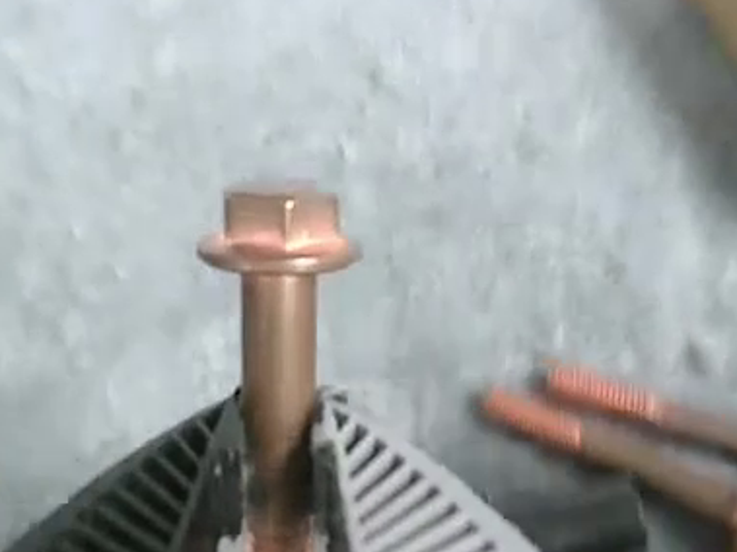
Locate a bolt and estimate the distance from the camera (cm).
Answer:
x=280, y=325, 10.8 centimeters
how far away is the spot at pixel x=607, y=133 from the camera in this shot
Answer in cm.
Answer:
About 28.1 centimeters.
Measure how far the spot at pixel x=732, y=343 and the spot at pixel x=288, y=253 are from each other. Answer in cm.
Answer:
About 16.9 centimeters.
